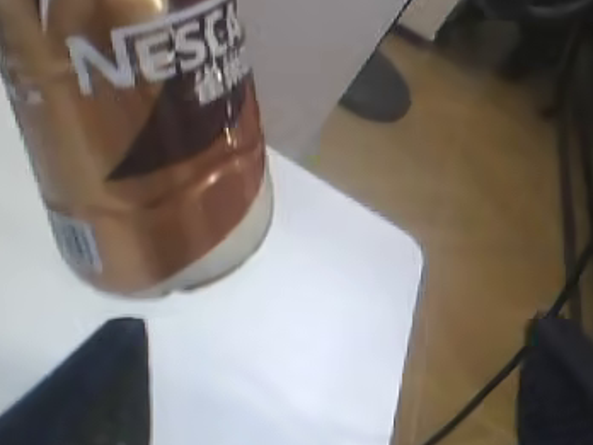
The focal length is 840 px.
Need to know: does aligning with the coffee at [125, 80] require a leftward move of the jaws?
yes

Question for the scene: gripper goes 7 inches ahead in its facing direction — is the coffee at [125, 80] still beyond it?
no

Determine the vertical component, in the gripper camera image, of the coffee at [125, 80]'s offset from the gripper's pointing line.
0.8 inches up

